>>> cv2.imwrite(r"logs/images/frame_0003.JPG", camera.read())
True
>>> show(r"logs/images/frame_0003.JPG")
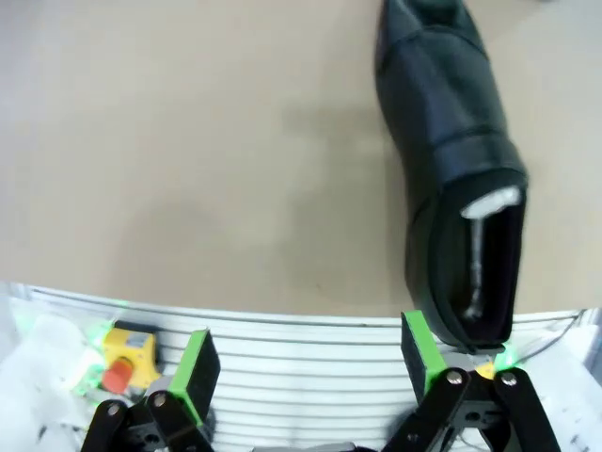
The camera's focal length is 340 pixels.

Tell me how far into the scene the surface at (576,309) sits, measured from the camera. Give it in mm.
294
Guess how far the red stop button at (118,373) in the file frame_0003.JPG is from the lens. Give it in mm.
375
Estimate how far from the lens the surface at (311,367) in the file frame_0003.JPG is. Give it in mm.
464
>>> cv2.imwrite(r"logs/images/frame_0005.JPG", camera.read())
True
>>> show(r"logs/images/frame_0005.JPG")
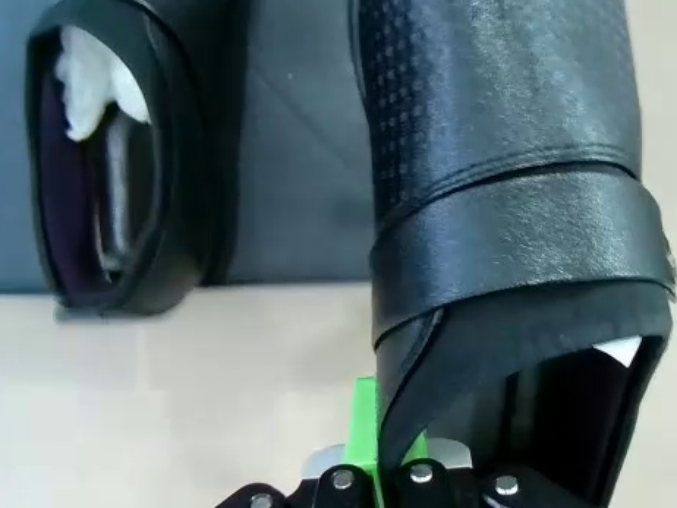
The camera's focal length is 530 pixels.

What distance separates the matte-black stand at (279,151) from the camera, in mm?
262
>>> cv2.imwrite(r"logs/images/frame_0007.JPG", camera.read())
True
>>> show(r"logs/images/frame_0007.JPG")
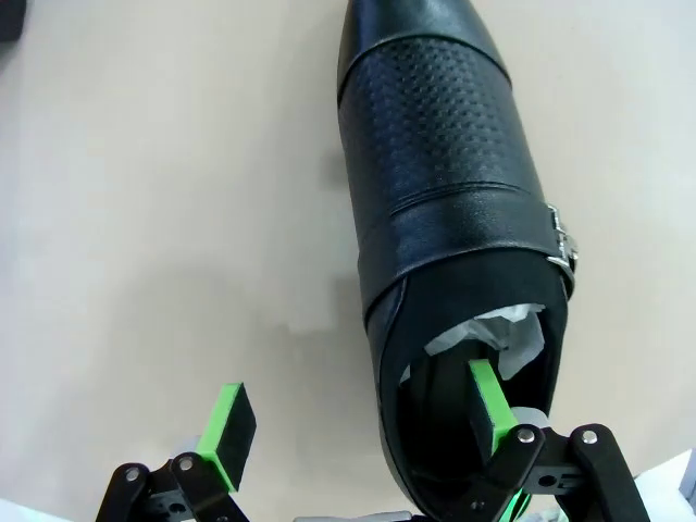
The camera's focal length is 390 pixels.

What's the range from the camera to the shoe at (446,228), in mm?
117
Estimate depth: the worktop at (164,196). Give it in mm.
196
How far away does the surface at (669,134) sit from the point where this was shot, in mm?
193
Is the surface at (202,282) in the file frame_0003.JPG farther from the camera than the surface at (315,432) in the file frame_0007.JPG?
Yes
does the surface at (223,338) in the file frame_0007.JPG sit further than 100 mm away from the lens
Yes
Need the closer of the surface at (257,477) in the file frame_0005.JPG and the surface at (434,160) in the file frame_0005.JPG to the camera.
surface at (434,160) in the file frame_0005.JPG
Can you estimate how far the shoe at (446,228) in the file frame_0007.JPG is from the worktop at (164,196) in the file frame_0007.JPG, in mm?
154
